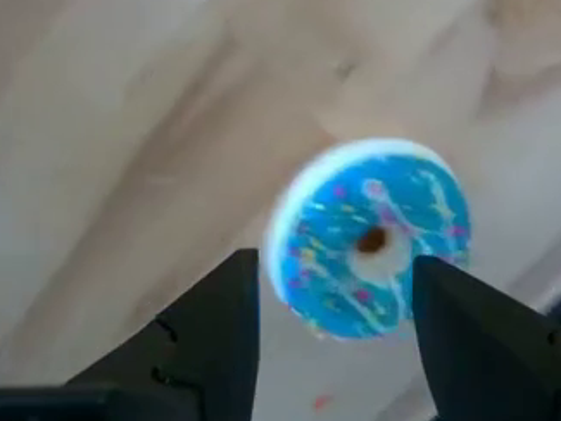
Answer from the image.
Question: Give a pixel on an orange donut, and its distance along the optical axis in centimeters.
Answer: The camera can't see the orange donut from here.

Question: what depth is the point at (x=406, y=416) at
Use centimeters. Answer in a sentence.
Answer: The distance from the camera to the point at (x=406, y=416) is 18.2 cm.

Question: What depth does the camera see the point at (x=208, y=294) at? Use centimeters. Answer in a sentence.
Answer: The point at (x=208, y=294) has a depth from the camera of 8.5 cm.

Question: Find a teal sprinkled donut and give the pixel.
Answer: (x=366, y=261)

